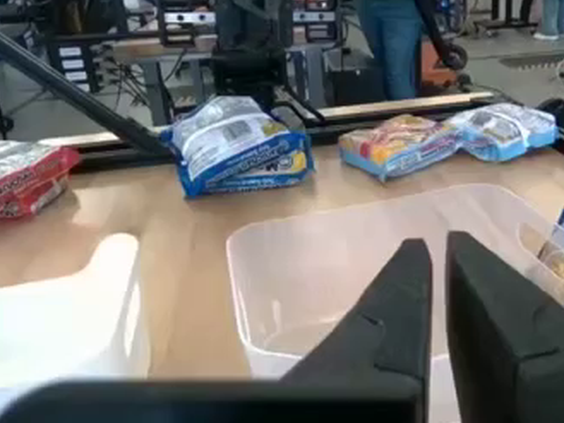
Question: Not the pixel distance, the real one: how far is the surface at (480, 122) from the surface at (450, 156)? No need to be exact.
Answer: 6 centimeters.

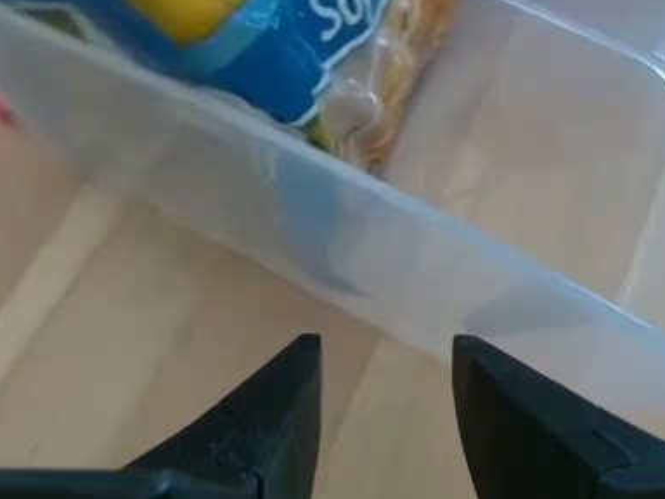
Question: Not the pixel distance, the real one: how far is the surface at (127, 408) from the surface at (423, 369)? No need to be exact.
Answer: 8 centimeters.

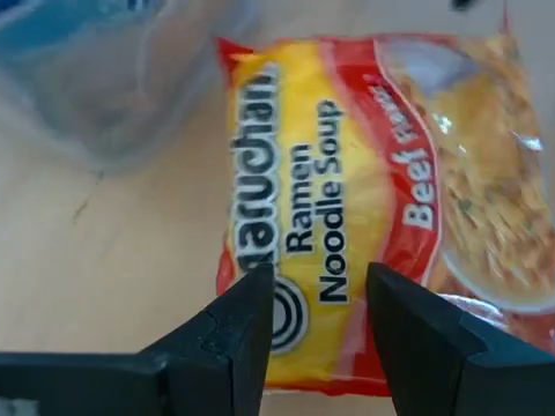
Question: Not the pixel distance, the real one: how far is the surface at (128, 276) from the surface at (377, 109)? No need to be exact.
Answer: 11 centimeters.

